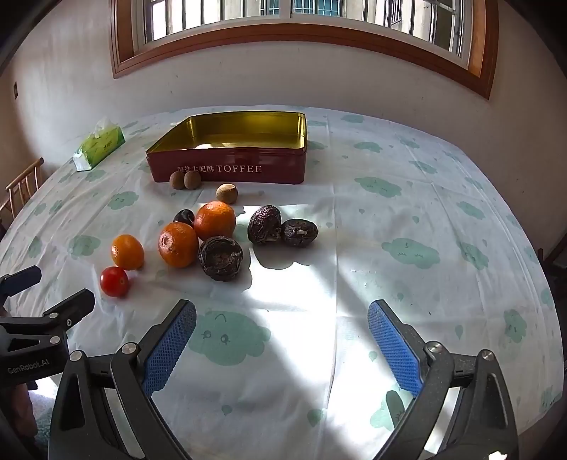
I'm wondering whether the dark wrinkled fruit at pixel (221,254) is less wide than 2 centimetres. -> no
What distance separates the red fruit at pixel (115,285) from the camera? Reply in plain English. -> The red fruit at pixel (115,285) sits about 15.3 centimetres away.
